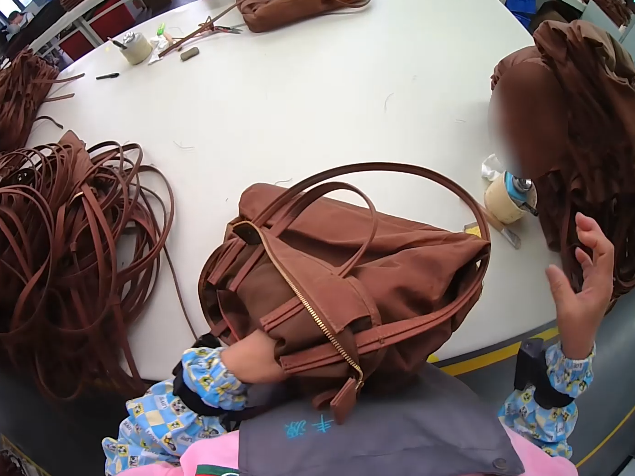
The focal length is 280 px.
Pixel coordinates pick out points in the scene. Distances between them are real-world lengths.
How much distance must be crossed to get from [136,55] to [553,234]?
1.22 metres

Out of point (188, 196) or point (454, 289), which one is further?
point (188, 196)

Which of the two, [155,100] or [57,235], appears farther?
[155,100]

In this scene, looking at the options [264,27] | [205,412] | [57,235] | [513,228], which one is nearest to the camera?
[205,412]

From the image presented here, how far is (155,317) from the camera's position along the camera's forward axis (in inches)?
18.12

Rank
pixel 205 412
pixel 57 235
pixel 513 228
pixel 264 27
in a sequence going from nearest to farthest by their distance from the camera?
pixel 205 412, pixel 57 235, pixel 513 228, pixel 264 27

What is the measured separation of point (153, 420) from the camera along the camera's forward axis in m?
0.18

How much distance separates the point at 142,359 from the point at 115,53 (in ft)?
3.46

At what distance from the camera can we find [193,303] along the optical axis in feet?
1.53

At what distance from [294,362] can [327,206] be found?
0.27m

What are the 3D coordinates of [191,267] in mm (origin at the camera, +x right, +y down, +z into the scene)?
(-237, 56, 490)

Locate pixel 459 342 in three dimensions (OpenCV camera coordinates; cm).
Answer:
(26.0, 18.8, 43.6)

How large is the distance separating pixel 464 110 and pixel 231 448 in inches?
28.55

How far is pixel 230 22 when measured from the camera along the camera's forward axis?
961 millimetres

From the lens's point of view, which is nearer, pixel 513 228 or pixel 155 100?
pixel 513 228

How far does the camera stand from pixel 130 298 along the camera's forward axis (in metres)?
0.44

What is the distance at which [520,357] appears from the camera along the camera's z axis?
0.792 feet

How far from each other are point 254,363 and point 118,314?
386mm

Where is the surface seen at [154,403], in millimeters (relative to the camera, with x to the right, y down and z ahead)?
(-156, 164, 204)

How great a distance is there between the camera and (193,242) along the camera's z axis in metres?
0.50

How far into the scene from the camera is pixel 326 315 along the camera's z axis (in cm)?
19.9

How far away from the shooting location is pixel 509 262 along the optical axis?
0.46m

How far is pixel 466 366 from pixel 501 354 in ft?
0.28
